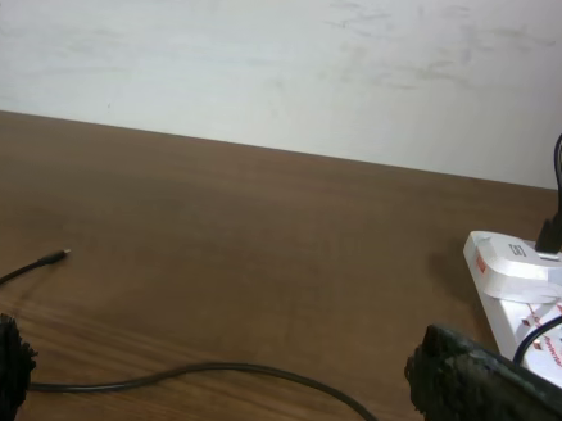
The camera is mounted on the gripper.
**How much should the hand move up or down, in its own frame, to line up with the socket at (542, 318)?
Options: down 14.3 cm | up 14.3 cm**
down 14.3 cm

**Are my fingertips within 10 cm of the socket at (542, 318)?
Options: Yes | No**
No

